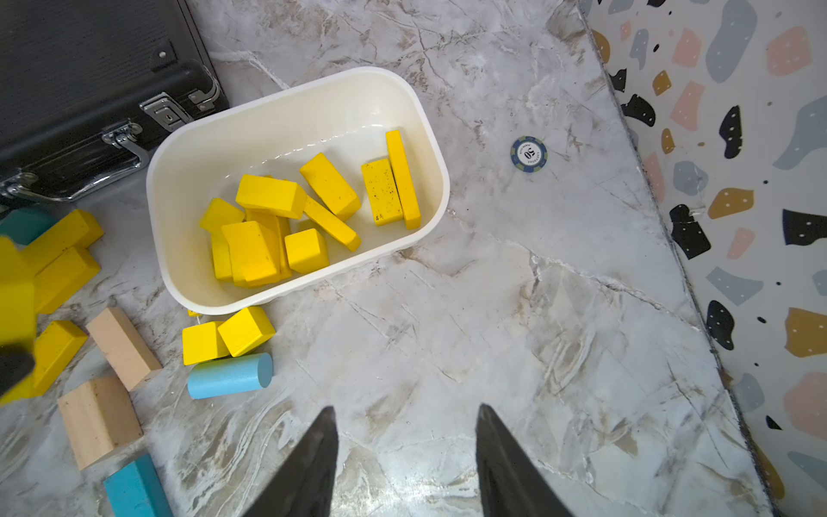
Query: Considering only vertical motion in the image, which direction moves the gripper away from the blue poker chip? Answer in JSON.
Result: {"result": "down"}
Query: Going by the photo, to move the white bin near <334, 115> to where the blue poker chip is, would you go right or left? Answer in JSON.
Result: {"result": "right"}
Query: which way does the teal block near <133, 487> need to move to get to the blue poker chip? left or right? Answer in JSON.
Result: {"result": "right"}
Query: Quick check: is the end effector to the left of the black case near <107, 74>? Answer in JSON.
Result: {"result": false}
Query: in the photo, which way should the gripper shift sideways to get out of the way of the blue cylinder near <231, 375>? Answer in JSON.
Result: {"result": "right"}
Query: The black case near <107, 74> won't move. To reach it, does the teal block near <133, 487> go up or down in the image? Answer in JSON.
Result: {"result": "up"}
